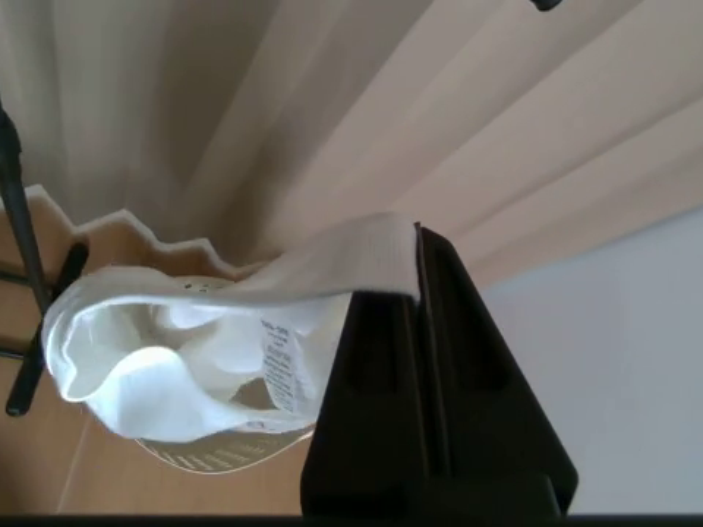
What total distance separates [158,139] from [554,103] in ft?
2.212

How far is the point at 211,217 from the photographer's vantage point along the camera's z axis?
3.682ft

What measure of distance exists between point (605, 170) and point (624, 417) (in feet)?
1.478

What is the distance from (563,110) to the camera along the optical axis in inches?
25.26

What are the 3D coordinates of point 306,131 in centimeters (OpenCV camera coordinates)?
(-7.1, -21.5, 77.3)

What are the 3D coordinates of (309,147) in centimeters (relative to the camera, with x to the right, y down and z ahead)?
(-7.0, -19.8, 81.0)

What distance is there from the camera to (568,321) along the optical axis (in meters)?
0.980

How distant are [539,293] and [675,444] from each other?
404 mm

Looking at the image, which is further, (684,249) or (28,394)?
(28,394)

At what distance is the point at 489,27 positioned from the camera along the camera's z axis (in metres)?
0.542

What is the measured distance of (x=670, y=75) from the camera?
563mm

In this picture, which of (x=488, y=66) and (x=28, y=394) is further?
(x=28, y=394)

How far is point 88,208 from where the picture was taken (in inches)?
43.78

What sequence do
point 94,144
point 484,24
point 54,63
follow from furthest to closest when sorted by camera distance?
point 94,144 > point 54,63 > point 484,24

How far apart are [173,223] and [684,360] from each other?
1109mm

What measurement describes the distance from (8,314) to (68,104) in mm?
531

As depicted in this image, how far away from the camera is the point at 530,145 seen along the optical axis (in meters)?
0.716

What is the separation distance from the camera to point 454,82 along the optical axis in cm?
62.9

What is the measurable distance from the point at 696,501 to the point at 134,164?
118.1cm

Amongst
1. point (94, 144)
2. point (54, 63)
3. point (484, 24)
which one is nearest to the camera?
point (484, 24)

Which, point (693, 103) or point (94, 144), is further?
point (94, 144)

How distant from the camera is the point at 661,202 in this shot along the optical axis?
0.800 metres

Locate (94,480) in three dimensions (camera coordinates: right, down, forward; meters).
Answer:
(-0.549, 0.466, 1.025)
